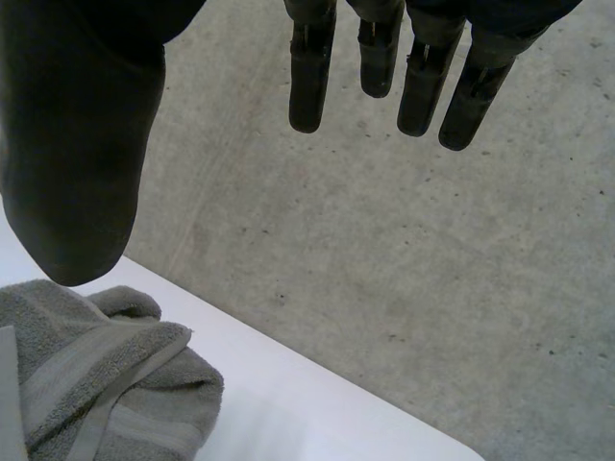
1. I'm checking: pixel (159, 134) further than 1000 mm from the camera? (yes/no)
no
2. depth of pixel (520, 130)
581 mm
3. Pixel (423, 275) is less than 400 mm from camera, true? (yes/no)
no
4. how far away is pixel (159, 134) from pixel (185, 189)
111 mm
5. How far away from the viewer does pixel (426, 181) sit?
612 mm
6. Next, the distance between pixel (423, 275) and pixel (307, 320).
214 mm
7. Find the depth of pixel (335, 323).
658 mm
